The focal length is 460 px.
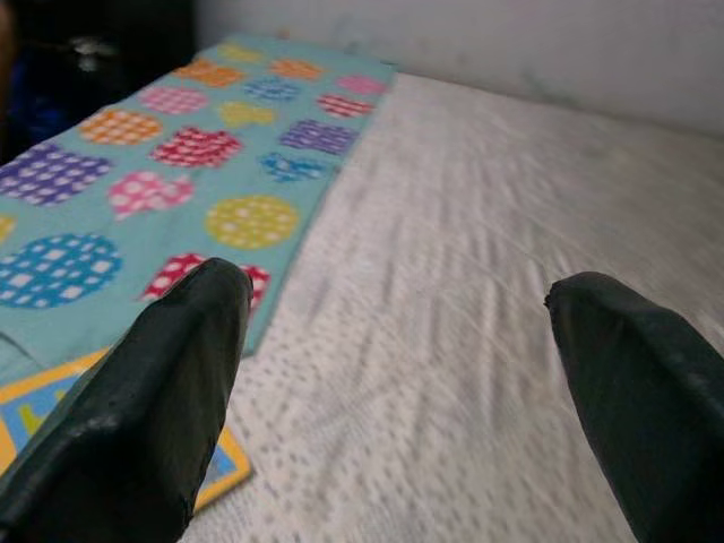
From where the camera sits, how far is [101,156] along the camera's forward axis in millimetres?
740

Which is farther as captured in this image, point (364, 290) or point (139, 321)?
point (364, 290)

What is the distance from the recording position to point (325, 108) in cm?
101.8

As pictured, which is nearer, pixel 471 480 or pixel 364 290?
pixel 471 480

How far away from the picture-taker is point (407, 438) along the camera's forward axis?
0.435m

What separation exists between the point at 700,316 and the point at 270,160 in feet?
2.316

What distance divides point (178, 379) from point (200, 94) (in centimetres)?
103.5

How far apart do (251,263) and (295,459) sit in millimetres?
269

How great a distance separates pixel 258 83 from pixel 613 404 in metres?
1.126

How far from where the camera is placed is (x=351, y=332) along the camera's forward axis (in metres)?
0.529

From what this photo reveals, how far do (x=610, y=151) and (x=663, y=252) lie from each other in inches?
16.05

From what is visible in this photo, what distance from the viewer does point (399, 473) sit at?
40.9 centimetres

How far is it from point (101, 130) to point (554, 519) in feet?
2.863

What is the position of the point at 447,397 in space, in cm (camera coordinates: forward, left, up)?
(47.6, -9.3, -13.7)

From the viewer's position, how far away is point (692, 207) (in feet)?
2.970

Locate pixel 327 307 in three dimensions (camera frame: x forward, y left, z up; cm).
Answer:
(55.4, 3.7, -5.0)

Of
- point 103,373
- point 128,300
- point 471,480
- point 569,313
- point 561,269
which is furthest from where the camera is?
point 561,269

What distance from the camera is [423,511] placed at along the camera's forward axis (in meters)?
0.384

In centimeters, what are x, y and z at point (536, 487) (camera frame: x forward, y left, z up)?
(41.2, -16.3, -20.1)

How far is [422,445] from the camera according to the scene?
17.01 inches

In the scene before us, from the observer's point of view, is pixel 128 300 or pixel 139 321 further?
pixel 128 300

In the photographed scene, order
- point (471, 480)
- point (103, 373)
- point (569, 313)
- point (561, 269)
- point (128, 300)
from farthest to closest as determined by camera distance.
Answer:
point (561, 269)
point (128, 300)
point (471, 480)
point (569, 313)
point (103, 373)

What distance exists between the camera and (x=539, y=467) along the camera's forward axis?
42.7cm
